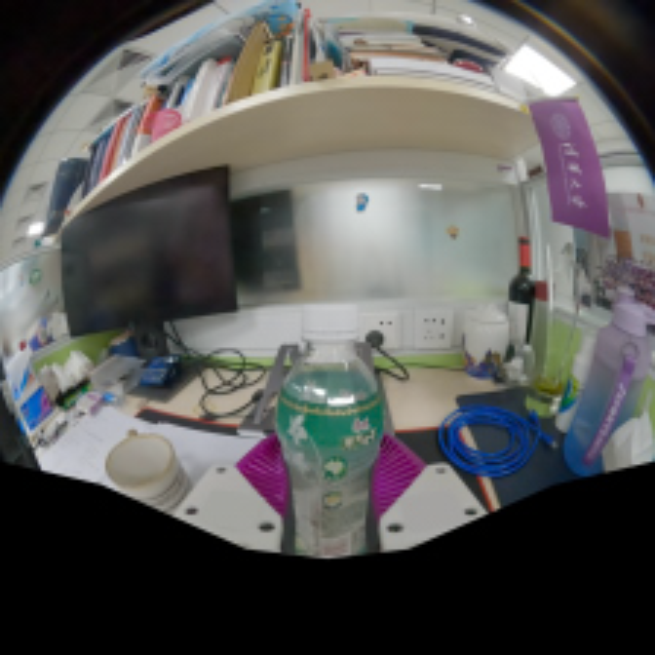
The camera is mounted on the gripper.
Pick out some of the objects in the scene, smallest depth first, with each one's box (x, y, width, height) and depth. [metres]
1. blue cable coil: [439, 406, 120, 71]; 0.253 m
2. dark wine bottle: [509, 237, 26, 108]; 0.391 m
3. black monitor: [61, 167, 176, 193]; 0.442 m
4. black cable: [167, 322, 102, 99]; 0.556 m

